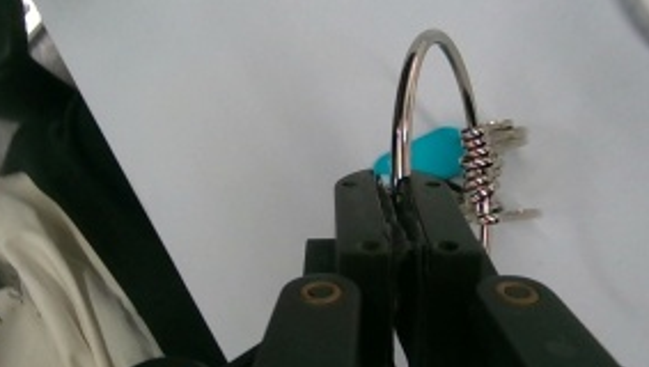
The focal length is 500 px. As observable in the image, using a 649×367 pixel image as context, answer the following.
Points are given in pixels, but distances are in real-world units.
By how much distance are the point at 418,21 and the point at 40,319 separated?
0.32m

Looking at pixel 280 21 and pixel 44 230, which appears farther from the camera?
pixel 44 230

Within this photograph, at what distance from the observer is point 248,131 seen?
10.28 inches

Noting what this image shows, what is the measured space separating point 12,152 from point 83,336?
22.8 centimetres

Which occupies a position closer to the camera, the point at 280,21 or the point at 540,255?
the point at 540,255

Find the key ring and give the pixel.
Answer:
[423,99]

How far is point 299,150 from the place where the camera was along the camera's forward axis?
249 millimetres

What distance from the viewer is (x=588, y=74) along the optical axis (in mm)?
197

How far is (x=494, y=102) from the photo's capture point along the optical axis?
0.21 meters

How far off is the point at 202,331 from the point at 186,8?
0.21 m

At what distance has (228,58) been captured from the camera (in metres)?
0.27

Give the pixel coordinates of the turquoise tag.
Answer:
[423,152]

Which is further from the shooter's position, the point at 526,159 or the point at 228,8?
the point at 228,8

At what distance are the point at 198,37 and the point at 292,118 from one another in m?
0.08

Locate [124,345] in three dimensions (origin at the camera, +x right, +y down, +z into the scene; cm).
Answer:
(-14.7, 11.9, 37.3)

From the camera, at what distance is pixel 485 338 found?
0.222 feet

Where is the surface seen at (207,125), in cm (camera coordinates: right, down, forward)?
(-6.3, -3.2, 27.2)

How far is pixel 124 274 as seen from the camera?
14.97 inches

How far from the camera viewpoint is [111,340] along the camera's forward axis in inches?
14.62
